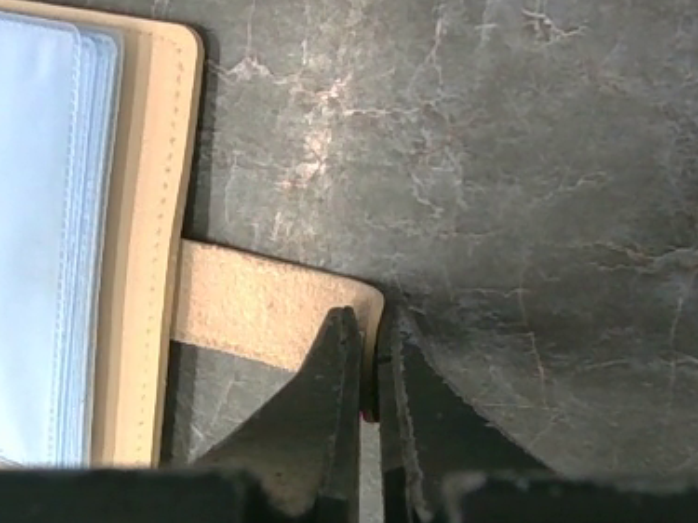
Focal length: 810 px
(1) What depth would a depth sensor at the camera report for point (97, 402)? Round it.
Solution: 0.18 m from the camera.
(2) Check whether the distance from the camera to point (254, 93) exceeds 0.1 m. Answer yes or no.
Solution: yes
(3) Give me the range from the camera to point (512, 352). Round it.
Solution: About 0.15 m from the camera.
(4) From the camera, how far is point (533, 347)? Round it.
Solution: Looks like 0.15 m.
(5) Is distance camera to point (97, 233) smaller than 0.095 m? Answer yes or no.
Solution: no
